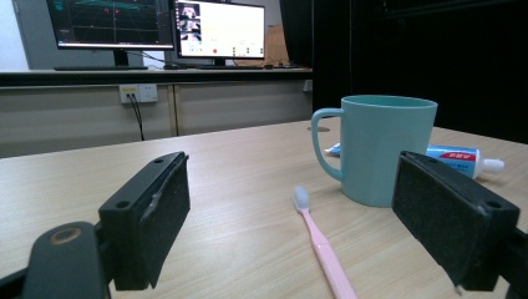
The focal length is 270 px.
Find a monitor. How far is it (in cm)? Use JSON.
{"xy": [221, 28], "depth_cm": 171.8}
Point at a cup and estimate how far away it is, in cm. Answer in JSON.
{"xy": [387, 121], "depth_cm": 23.1}
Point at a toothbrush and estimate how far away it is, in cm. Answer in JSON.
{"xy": [345, 287], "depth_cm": 17.0}
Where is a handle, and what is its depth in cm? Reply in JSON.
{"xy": [325, 112], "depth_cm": 26.6}
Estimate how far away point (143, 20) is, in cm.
153.9
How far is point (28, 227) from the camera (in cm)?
23.0
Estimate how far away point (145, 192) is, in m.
0.069
